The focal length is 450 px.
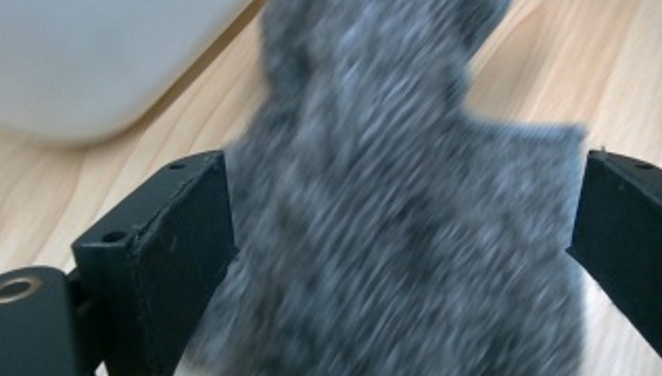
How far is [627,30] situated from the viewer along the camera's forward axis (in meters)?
0.190

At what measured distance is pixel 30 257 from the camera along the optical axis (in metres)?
0.163

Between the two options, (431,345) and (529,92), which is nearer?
(431,345)

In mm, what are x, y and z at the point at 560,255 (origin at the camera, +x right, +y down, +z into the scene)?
(73, 22, 138)

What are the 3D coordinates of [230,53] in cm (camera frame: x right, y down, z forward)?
(-4.3, -5.8, 20.1)

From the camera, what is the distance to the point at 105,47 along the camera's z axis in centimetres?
15.1

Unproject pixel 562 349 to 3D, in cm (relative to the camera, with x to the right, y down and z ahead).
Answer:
(6.9, 4.8, 12.8)

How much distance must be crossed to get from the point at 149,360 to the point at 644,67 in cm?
20.8

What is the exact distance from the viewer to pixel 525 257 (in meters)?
0.138

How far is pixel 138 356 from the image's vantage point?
0.071 m

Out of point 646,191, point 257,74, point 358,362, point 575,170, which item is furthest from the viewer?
point 257,74

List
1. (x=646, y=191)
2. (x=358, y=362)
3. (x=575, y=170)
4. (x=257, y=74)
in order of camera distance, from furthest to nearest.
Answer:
(x=257, y=74)
(x=575, y=170)
(x=358, y=362)
(x=646, y=191)

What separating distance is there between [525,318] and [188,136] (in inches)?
5.39

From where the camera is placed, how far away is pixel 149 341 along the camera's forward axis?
2.77 inches

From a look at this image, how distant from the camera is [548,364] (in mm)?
127

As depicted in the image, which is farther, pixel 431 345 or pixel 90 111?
pixel 90 111

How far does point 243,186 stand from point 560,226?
0.344 ft

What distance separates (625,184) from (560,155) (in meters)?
0.085

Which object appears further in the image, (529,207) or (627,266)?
(529,207)

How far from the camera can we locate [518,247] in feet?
0.457

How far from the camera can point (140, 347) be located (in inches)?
2.76

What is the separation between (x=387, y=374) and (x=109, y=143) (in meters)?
0.135

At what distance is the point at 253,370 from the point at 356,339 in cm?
3.1
